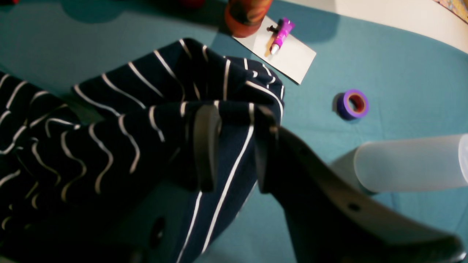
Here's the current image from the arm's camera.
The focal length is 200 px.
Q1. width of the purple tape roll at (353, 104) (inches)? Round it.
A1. 2 inches

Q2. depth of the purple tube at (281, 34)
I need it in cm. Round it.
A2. 34 centimeters

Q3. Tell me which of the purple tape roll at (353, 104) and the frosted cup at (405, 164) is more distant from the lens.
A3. the purple tape roll

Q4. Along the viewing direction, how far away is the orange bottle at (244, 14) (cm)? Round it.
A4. 28 centimeters

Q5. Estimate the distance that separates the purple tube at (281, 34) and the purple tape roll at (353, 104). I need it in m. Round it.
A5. 0.17 meters

